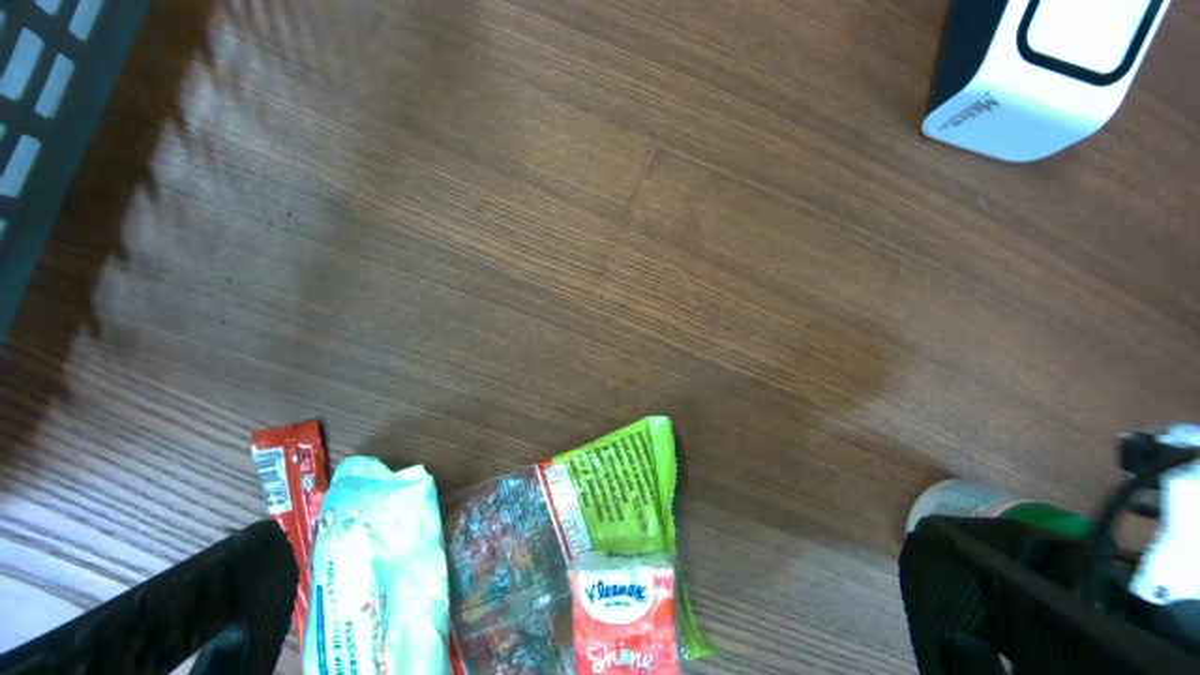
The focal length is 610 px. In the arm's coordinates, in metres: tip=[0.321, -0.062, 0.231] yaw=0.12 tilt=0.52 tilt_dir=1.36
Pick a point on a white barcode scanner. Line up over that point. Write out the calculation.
White barcode scanner: at (1039, 64)
Where the gripper would land: (520, 412)
Gap right in the image ≈ 0.270 m
Gap up in the image ≈ 0.189 m
Image right, in the arm's axes = (cos(yaw), sin(yaw)) = (cos(0.12), sin(0.12)) = (0.993, 0.120)
Image up, in the arm's axes = (-sin(yaw), cos(yaw)) = (-0.120, 0.993)
Move = gap right * image right + gap up * image up = 0.270 * (0.993, 0.120) + 0.189 * (-0.120, 0.993) = (0.245, 0.220) m
Target = tip + move = (0.321, -0.062) + (0.245, 0.220) = (0.566, 0.158) m
Length of the move = sqrt(0.245^2 + 0.220^2) = 0.329 m
Already lined up (within 0.02 m)? 0.329 >= 0.02, so no
